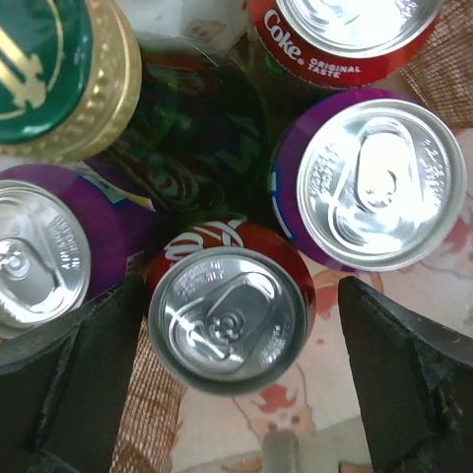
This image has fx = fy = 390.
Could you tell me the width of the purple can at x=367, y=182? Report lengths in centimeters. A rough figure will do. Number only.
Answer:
6
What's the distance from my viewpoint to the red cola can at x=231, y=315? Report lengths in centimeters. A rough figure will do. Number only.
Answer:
13
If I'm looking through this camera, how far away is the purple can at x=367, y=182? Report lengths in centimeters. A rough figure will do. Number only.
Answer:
12
